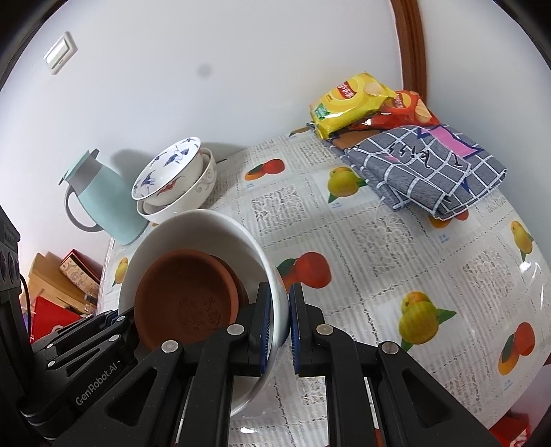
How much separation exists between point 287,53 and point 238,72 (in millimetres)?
116

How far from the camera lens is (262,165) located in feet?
1.372

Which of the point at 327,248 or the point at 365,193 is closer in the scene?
the point at 327,248

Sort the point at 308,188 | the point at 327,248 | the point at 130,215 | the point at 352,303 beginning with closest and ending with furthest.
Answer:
the point at 352,303 < the point at 327,248 < the point at 308,188 < the point at 130,215

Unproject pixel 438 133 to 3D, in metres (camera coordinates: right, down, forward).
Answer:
(0.293, -0.186, 0.276)

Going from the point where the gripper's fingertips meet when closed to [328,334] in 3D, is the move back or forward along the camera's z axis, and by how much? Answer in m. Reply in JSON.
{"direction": "back", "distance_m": 0.054}

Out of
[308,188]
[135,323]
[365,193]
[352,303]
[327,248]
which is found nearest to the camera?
[135,323]

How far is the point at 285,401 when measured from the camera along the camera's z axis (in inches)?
7.12

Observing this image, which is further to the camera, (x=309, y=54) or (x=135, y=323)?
(x=309, y=54)

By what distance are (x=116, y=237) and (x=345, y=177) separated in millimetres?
518

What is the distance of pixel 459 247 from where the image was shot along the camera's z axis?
21.2cm

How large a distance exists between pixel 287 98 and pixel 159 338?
50.7cm

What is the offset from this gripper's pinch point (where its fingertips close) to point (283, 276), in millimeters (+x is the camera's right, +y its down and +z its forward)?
(4, 18, 141)

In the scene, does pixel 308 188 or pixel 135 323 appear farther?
pixel 308 188

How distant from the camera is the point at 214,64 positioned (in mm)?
322

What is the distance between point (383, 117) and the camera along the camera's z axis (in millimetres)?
346

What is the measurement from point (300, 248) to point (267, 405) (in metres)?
0.208

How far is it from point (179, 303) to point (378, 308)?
0.669 ft

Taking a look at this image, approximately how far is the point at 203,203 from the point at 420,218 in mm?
385

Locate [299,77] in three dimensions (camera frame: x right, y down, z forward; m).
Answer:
(0.044, -0.362, 0.389)

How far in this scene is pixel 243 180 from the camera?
40.4 cm

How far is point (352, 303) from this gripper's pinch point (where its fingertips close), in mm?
136

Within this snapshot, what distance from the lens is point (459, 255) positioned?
206mm

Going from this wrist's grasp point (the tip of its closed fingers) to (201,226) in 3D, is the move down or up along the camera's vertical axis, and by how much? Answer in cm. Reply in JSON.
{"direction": "up", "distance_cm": 4.1}

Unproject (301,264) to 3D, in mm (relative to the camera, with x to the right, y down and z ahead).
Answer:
(28, 39, 273)

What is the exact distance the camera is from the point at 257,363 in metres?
0.064

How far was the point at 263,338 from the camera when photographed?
0.075 m
